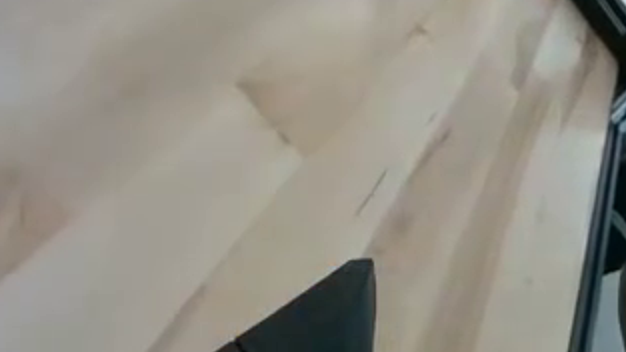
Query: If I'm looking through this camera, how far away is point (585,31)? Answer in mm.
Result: 584 mm
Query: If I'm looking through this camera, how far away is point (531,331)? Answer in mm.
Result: 338 mm
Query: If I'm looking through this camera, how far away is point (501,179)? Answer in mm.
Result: 381 mm
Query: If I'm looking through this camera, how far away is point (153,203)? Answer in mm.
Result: 237 mm
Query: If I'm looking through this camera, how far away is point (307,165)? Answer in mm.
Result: 289 mm
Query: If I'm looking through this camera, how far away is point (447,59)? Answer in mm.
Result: 401 mm
